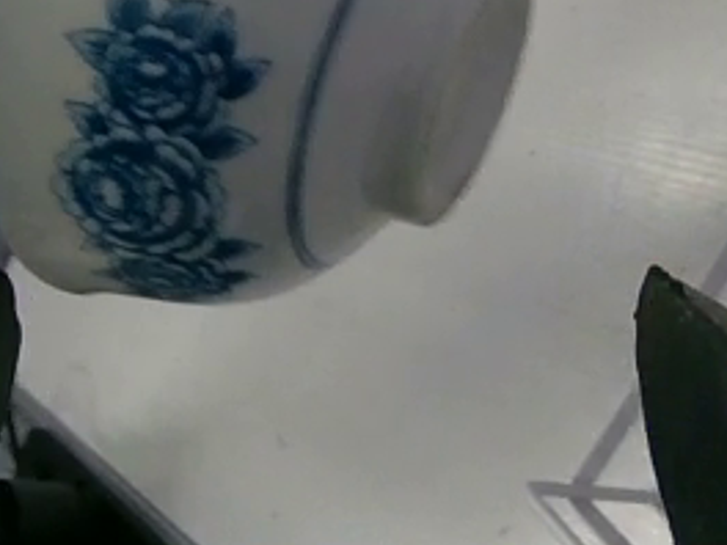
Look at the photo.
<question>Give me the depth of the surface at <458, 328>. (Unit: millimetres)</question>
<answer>Depth: 554 mm.</answer>
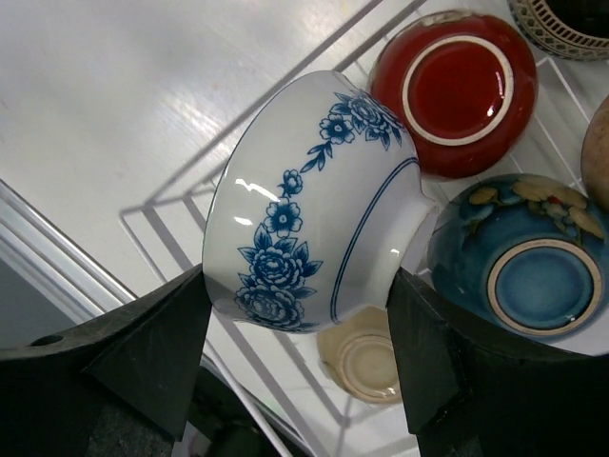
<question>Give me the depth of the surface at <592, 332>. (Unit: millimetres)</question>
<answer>Depth: 319 mm.</answer>
